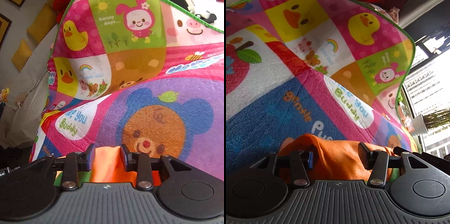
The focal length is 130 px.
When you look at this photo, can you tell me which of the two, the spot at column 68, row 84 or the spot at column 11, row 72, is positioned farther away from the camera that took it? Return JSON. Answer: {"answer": "spot at column 11, row 72"}
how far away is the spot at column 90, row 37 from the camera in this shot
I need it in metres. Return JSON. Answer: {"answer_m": 0.339}
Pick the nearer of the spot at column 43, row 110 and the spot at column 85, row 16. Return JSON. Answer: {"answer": "spot at column 85, row 16"}
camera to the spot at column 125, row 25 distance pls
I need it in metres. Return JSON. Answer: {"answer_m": 0.295}
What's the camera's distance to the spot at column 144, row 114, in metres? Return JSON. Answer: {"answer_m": 0.160}
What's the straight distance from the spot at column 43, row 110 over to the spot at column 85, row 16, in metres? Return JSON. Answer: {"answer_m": 0.612}
